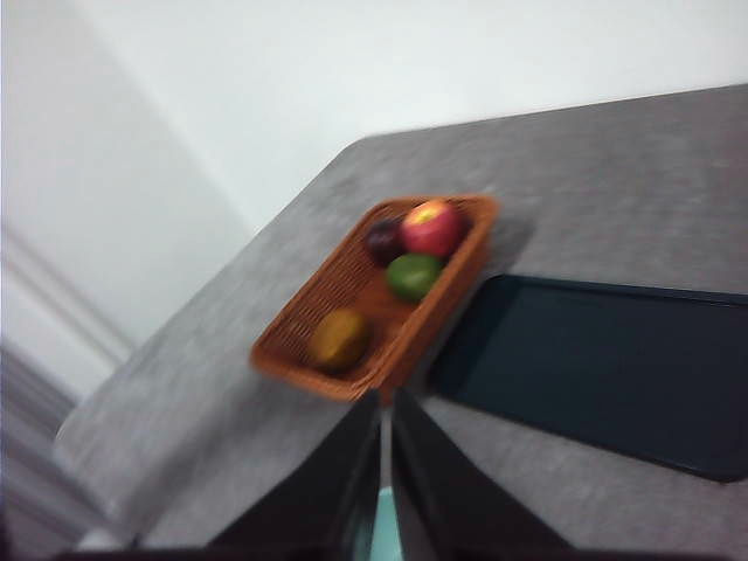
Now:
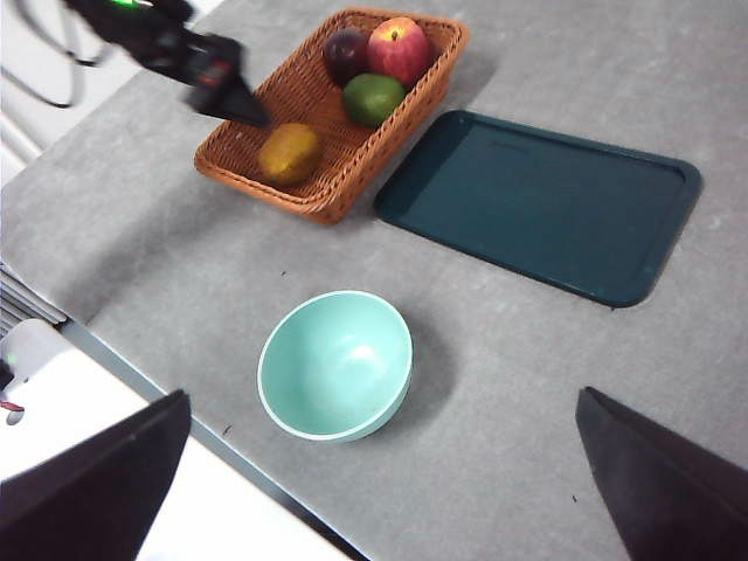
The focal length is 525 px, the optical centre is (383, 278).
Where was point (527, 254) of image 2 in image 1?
[603, 422]
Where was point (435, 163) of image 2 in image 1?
[485, 329]
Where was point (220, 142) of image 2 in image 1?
[277, 334]
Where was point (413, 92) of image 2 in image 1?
[449, 266]
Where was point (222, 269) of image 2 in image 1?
[278, 468]
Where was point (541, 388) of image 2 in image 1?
out of view
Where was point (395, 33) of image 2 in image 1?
[425, 216]
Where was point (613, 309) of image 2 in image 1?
[722, 485]
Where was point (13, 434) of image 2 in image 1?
out of view
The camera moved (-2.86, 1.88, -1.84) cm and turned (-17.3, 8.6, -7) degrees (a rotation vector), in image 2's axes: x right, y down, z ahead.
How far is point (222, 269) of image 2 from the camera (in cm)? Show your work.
In image 1: (278, 468)
Lens distortion: small
Without the rotation = (278, 468) rotated by (17.3, -8.6, 7) degrees = (188, 288)
Disparity in x = 188 − 222 = -34 px
Pixels from centre = 188 − 383 = -195 px
Depth = (focal length × move right − pixels from centre × move ahead) ÷ disparity = (525 × (-2.86) − (-195) × (-1.84)) ÷ (-34) = (-1501.5 − 358.8) ÷ (-34) = -1860.3 ÷ (-34) = 54.7 cm
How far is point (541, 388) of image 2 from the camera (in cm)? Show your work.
In image 1: out of view, so can't triangulate
Depth ≈ 39.8 cm
